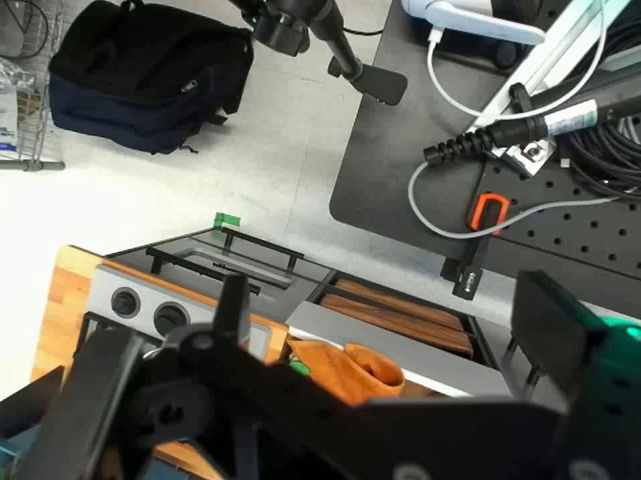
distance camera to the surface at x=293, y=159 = 1408 millimeters.
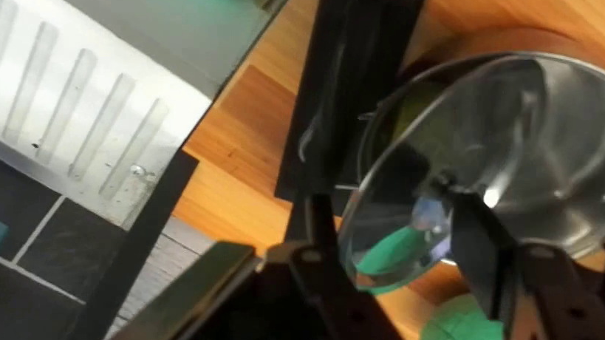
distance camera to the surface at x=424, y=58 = 193 millimeters.
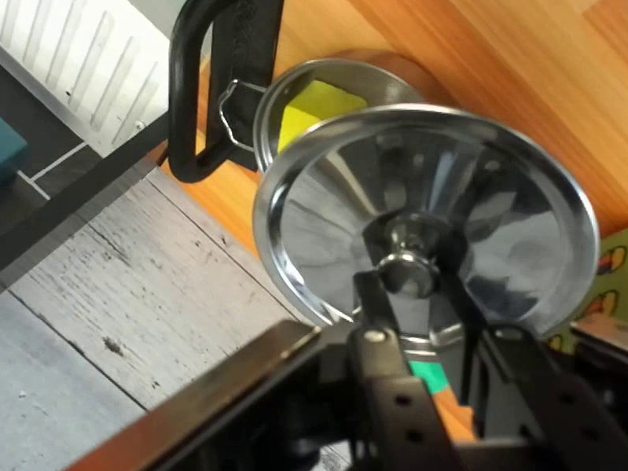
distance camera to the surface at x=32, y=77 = 376 millimeters.
